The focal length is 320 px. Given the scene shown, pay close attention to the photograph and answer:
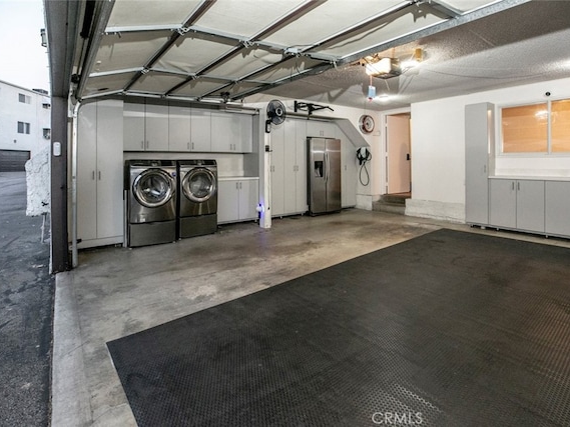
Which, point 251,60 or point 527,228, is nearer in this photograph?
point 251,60

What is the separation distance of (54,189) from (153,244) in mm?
1657

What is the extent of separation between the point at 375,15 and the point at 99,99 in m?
4.08

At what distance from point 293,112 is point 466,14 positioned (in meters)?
4.69

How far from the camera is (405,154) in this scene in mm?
9387

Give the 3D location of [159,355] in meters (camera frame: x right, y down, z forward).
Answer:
(-0.83, 0.95, 2.15)

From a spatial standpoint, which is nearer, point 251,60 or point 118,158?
point 251,60

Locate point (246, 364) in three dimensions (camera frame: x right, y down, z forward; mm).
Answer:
(-238, 954, 2025)

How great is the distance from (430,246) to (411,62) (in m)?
2.64

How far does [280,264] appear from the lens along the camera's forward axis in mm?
4119

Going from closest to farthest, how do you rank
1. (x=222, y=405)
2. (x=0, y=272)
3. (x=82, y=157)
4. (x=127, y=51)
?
(x=222, y=405) < (x=127, y=51) < (x=0, y=272) < (x=82, y=157)

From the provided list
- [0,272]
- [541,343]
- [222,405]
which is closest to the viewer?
[222,405]

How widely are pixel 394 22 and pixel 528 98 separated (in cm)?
482

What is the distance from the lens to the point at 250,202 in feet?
22.3

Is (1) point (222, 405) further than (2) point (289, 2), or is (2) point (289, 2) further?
(2) point (289, 2)

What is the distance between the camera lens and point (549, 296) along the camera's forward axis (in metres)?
2.96

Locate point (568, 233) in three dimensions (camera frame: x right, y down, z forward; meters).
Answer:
(4.56, 0.32, 5.05)

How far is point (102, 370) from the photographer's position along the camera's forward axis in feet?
6.65

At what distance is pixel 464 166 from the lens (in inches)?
263

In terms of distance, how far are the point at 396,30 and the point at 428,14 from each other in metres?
0.33

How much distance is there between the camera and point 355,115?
8018mm

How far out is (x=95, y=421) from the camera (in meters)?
1.61

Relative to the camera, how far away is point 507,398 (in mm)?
1656
